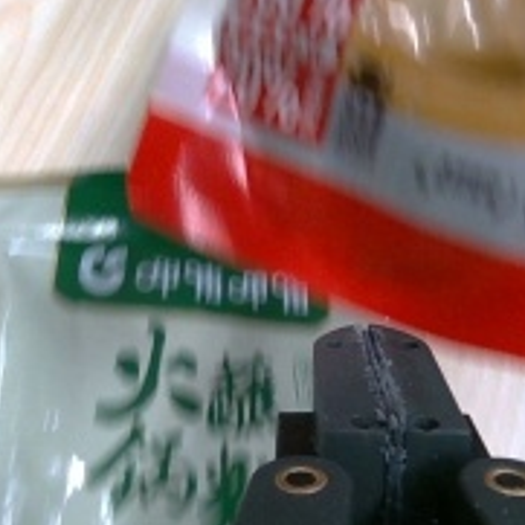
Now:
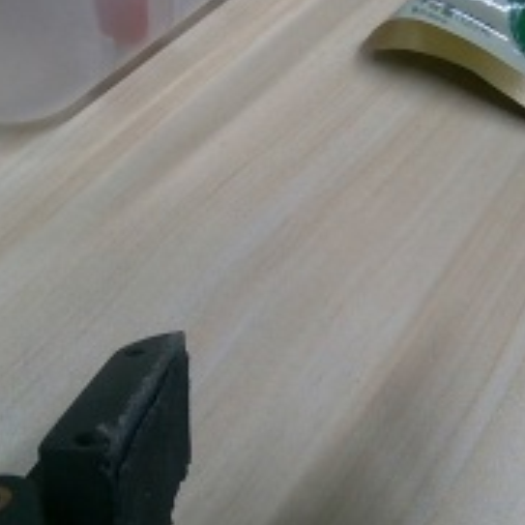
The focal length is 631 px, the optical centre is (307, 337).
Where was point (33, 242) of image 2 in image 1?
out of view
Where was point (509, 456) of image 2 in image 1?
out of view
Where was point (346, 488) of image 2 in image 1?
out of view
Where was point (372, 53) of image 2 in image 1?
out of view
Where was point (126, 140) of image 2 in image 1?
out of view
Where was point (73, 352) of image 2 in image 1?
out of view
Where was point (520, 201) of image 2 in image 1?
out of view
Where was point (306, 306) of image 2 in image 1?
out of view
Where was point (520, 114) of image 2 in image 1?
out of view
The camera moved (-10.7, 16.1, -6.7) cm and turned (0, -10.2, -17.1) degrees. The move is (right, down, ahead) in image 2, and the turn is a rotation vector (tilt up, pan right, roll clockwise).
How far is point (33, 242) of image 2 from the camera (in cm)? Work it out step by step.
Match in image 1: out of view, so can't triangulate
Depth by eye ≈ 14.4 cm
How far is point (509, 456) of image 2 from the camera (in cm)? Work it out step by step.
Match in image 1: out of view, so can't triangulate
Depth by eye ≈ 14.0 cm
